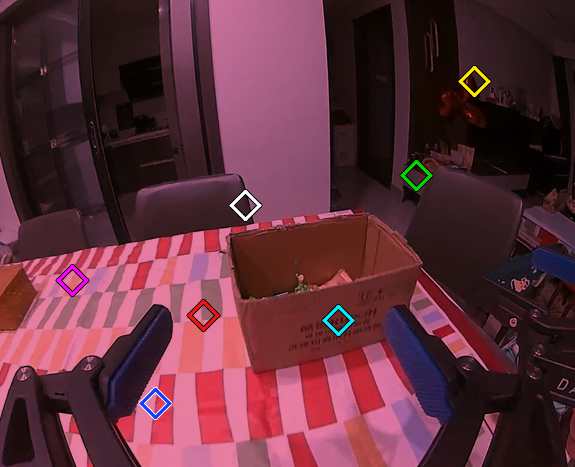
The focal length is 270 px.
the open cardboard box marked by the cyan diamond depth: 0.316 m.
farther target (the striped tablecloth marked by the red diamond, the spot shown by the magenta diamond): The spot shown by the magenta diamond.
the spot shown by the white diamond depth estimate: 0.829 m.
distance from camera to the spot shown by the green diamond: 2.243 m.
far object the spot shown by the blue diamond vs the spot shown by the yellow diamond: The spot shown by the yellow diamond.
